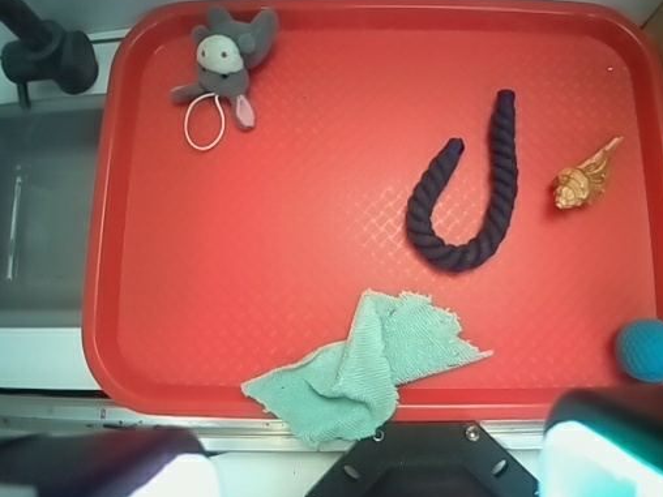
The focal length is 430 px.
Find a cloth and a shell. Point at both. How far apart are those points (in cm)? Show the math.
Cloth: pixel (362, 367), depth: about 28.1 cm
Shell: pixel (582, 180), depth: about 28.6 cm
Difference in the image plane: about 19.3 cm
Depth difference = 28.6 - 28.1 = 0.5 cm
Distance = sqrt(difference in the image plane^2 + depth difference^2) = sqrt(19.3^2 + 0.5^2) = 19.3 cm
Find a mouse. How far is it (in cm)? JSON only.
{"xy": [225, 60], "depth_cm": 29.8}
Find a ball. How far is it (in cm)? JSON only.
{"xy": [650, 347], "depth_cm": 26.9}
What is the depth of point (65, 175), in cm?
31.3
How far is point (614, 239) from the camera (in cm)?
30.9
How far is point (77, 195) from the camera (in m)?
0.311
